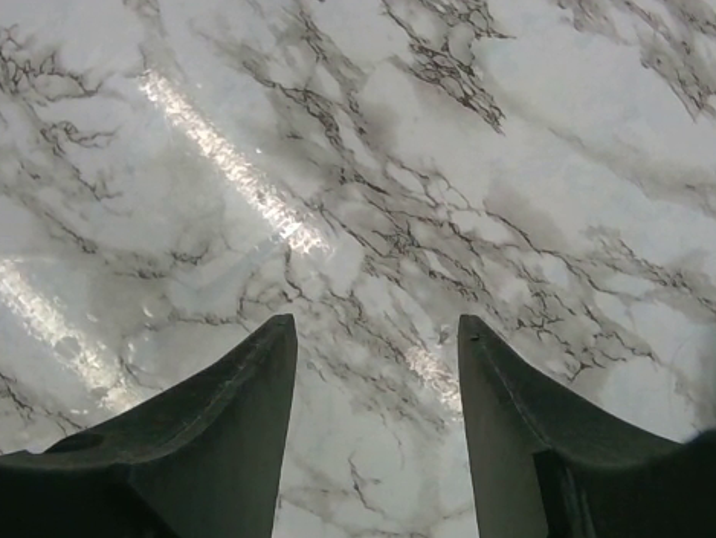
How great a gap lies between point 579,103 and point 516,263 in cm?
10.2

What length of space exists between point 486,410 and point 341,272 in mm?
213

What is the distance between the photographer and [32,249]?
1.007 feet

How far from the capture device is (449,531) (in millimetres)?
306

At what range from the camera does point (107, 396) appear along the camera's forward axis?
0.992 feet

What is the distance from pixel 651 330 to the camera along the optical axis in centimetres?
32.3

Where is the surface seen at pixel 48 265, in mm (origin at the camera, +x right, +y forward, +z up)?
(-153, 307, 2)

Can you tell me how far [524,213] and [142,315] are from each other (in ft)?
0.68

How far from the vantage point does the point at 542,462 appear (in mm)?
65

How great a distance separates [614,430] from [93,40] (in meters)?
0.33

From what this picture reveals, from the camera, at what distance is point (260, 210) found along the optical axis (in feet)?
1.04

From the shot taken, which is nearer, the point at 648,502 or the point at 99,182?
the point at 648,502

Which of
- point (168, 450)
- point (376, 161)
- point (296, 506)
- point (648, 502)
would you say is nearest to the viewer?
point (648, 502)

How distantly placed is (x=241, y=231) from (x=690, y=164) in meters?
0.26

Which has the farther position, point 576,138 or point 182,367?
point 576,138

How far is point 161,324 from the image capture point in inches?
12.10

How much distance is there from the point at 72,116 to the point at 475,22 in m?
0.22

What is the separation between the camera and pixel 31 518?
0.165ft

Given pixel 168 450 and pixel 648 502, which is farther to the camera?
pixel 168 450

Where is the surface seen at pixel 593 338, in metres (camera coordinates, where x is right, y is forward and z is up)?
(0.129, 0.321, -0.038)

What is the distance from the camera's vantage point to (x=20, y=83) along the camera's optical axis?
315mm

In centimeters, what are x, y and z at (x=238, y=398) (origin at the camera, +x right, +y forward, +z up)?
(-1.9, 9.9, -2.1)

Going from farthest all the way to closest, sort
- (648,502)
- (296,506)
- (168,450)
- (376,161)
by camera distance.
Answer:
(376,161) > (296,506) > (168,450) > (648,502)
